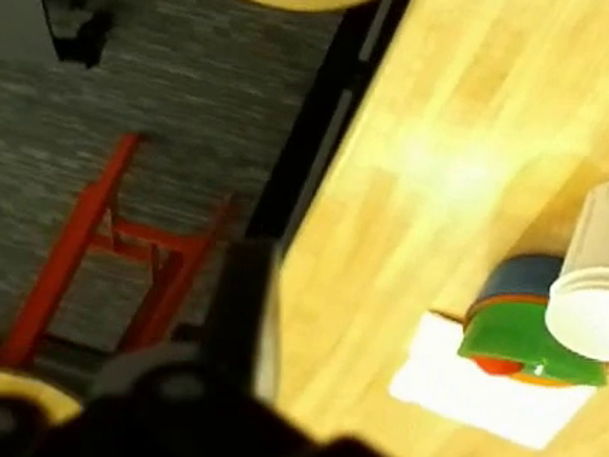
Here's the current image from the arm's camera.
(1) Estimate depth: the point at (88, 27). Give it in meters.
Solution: 2.24 metres.
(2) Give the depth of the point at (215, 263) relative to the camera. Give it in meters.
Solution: 2.51 metres.
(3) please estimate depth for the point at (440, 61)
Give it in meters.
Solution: 0.73 metres.
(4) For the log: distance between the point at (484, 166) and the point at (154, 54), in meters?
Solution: 1.59 metres.
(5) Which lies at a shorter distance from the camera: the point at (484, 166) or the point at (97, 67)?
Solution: The point at (484, 166).
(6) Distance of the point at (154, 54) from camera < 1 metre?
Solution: Nope.
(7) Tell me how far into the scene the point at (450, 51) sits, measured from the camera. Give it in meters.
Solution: 0.72 metres.
